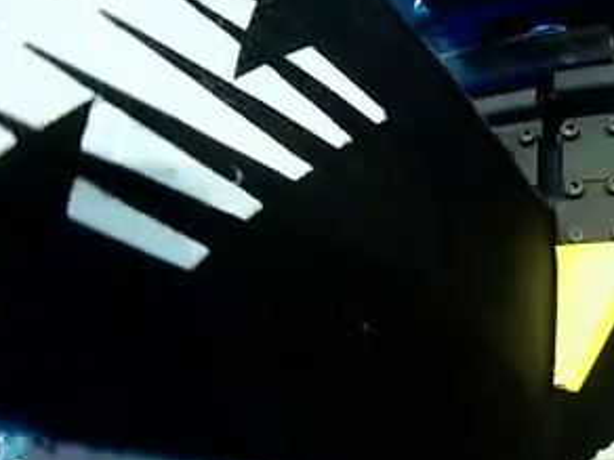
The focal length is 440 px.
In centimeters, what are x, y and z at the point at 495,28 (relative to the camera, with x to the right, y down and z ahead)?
(5.7, -7.3, 13.3)

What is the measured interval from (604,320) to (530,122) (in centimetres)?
7.1

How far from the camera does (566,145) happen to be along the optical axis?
11.1 centimetres

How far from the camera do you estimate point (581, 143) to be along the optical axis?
0.11 m

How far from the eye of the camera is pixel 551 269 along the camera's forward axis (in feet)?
0.31

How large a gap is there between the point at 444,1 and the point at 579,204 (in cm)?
8.2

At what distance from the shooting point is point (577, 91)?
0.11 metres

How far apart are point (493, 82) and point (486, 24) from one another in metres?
0.02

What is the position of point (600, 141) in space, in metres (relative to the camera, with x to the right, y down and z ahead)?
(0.080, -0.029, 0.105)

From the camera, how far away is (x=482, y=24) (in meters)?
0.13

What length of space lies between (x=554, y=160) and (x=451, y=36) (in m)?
0.06

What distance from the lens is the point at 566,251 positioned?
0.314ft

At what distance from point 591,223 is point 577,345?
33 millimetres

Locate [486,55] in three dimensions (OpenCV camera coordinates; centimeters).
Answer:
(5.6, -6.3, 13.7)

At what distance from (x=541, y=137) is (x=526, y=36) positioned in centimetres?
3.8

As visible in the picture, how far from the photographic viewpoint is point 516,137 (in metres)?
0.13

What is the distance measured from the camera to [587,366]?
0.08 metres

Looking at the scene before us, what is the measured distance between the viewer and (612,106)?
0.10 meters
